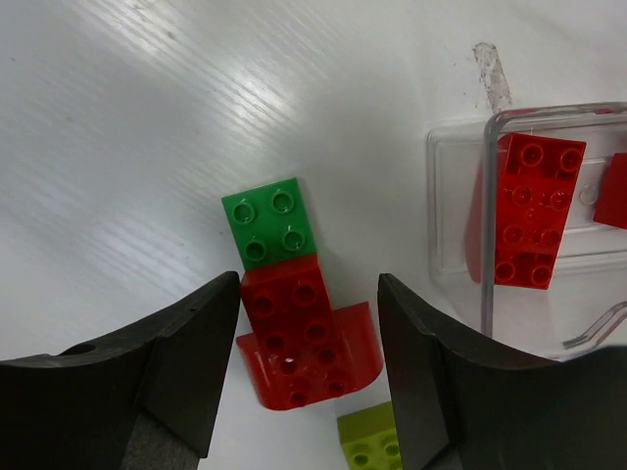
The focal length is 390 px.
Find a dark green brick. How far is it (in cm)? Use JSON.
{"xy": [269, 223], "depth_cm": 15.5}
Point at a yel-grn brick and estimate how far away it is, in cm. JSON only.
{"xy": [367, 442], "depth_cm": 18.5}
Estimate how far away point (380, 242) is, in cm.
18.0
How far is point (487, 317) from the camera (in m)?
0.123
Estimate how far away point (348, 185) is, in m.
0.173
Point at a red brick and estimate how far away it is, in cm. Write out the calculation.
Location: (305, 338)
Opposite edges: (276, 263), (298, 348)
Apparent size = √((298 - 276)² + (348 - 263)²) = 88 px
Actual size ≈ 3.5 cm
Distance from the camera = focal length × actual size / apparent size = 390 × 3.5 / 88 = 15.5 cm
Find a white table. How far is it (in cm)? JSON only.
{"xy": [119, 117], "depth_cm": 16.0}
